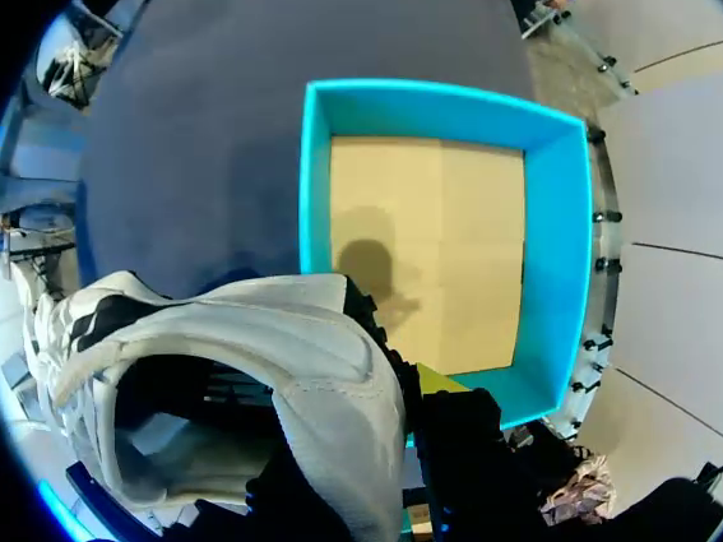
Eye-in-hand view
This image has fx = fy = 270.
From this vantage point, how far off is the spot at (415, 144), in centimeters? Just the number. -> 32.8
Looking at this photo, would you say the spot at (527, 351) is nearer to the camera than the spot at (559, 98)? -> yes
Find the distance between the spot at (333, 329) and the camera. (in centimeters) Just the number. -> 8.8
